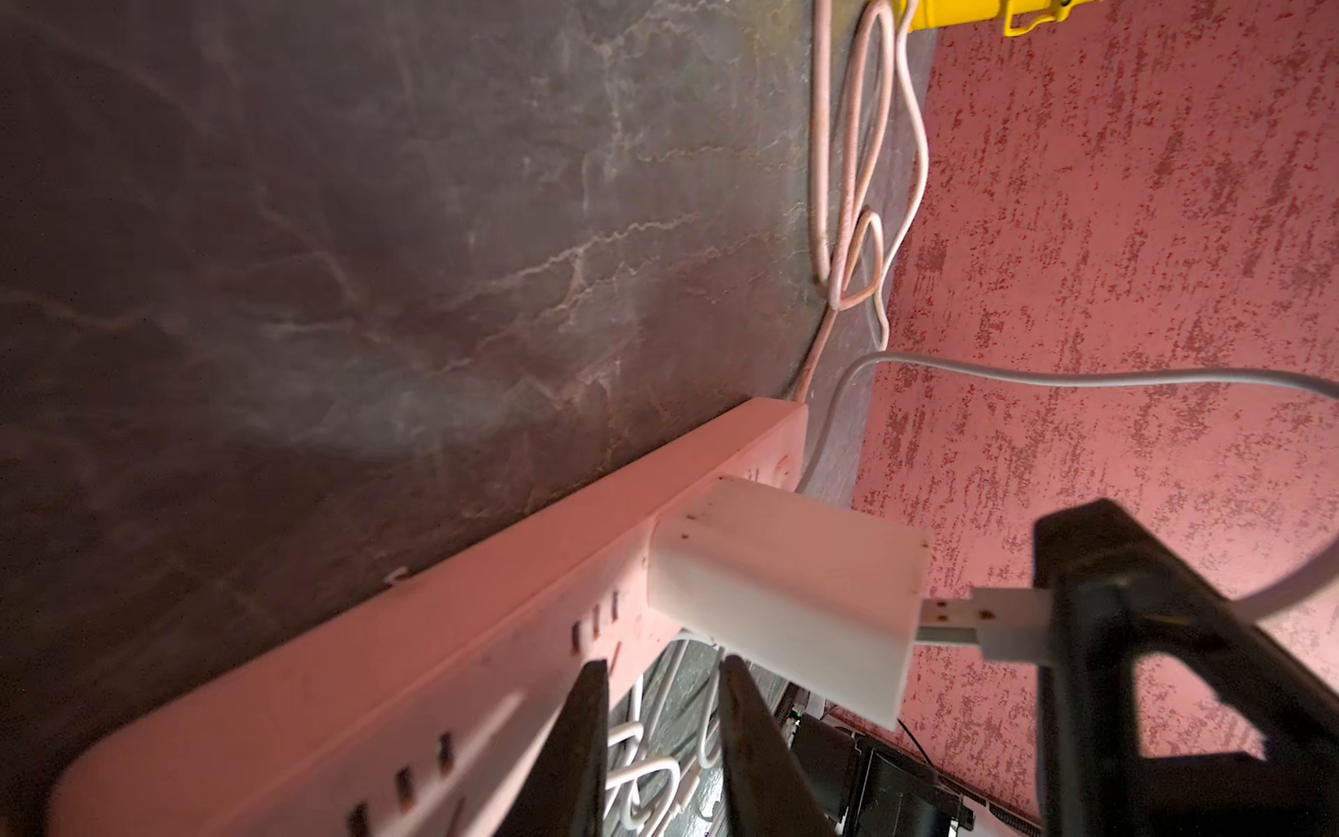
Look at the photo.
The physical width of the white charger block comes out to 5.7 centimeters.
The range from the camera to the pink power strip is 7.3 centimeters.
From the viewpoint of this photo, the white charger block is 9.7 centimeters away.
